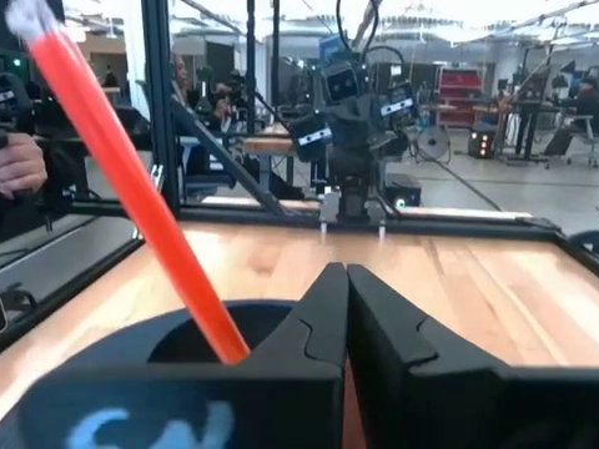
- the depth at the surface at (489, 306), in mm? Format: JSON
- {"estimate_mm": 507}
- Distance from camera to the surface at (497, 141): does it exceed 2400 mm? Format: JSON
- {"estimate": true}
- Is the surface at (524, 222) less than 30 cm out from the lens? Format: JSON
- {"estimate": false}
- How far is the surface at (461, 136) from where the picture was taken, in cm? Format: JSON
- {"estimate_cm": 465.6}
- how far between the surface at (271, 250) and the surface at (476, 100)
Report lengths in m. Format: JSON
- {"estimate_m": 4.610}
